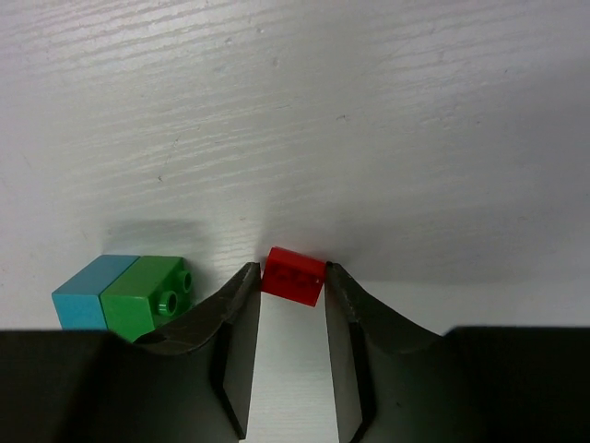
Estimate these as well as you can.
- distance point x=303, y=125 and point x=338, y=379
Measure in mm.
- 87 mm
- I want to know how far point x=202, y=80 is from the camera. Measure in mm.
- 129 mm
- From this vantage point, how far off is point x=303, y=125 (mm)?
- 130 mm
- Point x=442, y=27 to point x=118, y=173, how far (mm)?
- 129 mm
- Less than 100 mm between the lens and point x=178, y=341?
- yes
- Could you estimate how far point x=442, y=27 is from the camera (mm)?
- 114 mm
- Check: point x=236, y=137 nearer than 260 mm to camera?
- yes
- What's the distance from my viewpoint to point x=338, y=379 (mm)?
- 115 mm
